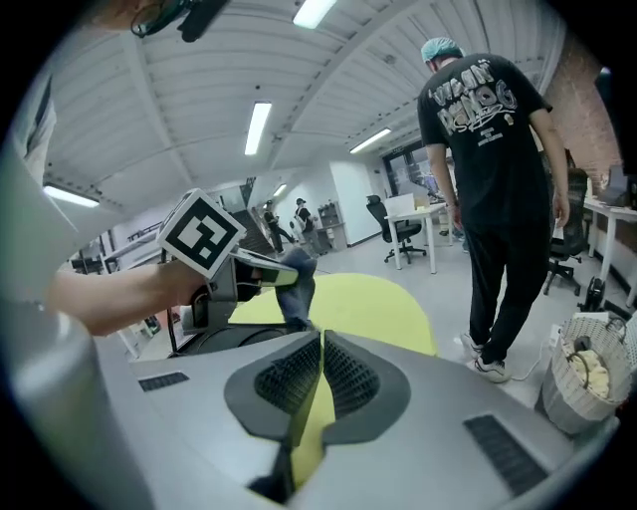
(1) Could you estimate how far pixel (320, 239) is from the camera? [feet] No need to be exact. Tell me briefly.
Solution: The z-distance from the camera to pixel (320, 239) is 15ft.
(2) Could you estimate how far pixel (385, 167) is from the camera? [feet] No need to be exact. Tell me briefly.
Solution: The z-distance from the camera to pixel (385, 167) is 16ft.
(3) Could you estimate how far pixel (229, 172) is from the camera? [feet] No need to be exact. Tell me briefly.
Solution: The z-distance from the camera to pixel (229, 172) is 10ft.
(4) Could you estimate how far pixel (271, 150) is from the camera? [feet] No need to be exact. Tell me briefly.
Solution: The z-distance from the camera to pixel (271, 150) is 10ft.
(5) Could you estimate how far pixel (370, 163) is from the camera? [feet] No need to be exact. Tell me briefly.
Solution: The z-distance from the camera to pixel (370, 163) is 15ft.
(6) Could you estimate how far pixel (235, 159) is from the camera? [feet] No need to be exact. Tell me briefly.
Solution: The z-distance from the camera to pixel (235, 159) is 9ft.
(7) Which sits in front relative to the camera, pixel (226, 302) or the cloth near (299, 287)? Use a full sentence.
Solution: Comparing how far pixel (226, 302) and the cloth near (299, 287) are from the camera, the nearer is pixel (226, 302).
